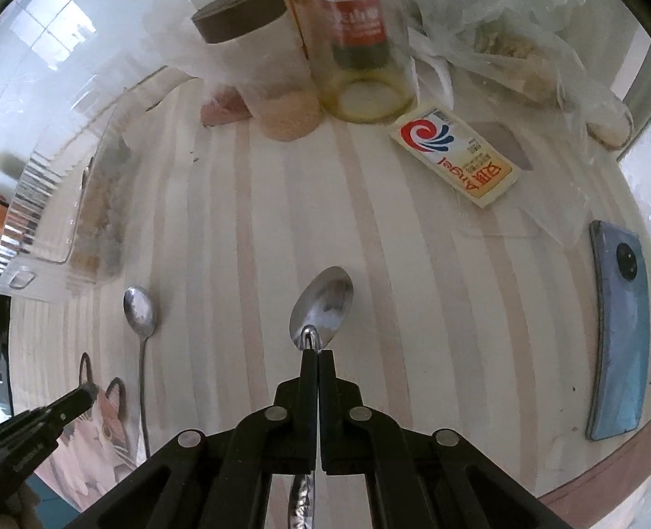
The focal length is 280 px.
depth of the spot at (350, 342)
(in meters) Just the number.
0.152
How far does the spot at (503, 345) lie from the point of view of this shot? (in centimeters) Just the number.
13.2
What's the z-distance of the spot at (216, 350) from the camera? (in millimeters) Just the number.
168
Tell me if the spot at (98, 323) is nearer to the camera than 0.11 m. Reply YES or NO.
NO.
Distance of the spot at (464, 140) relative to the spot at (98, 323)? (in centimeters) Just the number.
35.6
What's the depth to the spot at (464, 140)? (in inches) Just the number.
6.5
